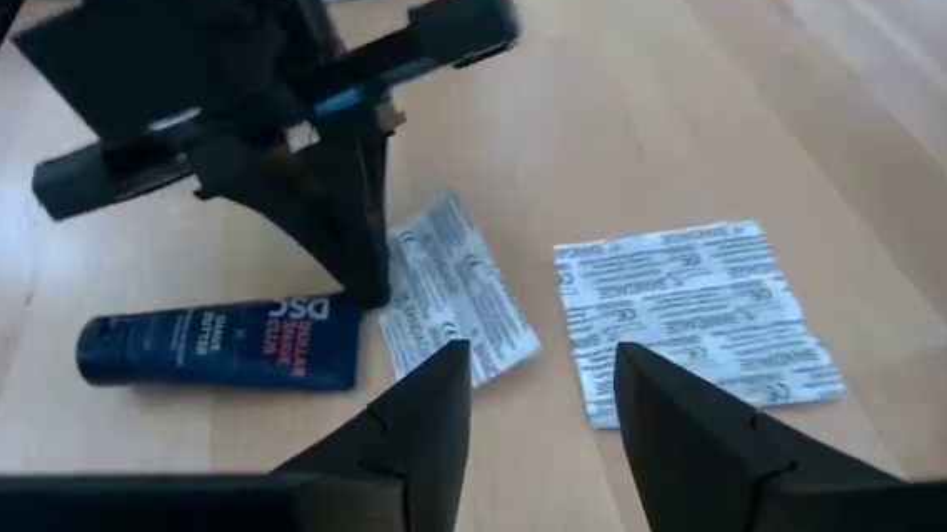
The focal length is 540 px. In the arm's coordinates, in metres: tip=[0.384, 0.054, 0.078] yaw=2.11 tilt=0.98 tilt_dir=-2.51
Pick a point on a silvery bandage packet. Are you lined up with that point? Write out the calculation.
Silvery bandage packet: pixel (684, 292)
Where the gripper would land, going straight down: (565, 483)
Error right in the image: about 0.053 m
Error up in the image: about 0.073 m
Image right, in the arm's axes = (cos(yaw), sin(yaw)) = (cos(2.11), sin(2.11)) = (-0.513, 0.858)
Image up, in the arm's axes = (-sin(yaw), cos(yaw)) = (-0.858, -0.513)
Move = error right * image right + error up * image up = 0.053 * (-0.513, 0.858) + 0.073 * (-0.858, -0.513) = (-0.090, 0.008) m
Target = tip + move = (0.384, 0.054) + (-0.090, 0.008) = (0.294, 0.062) m
Length of the move = sqrt((-0.090)^2 + 0.008^2) = 0.090 m
Lined up (within 0.02 m)? 0.090 >= 0.02, so no
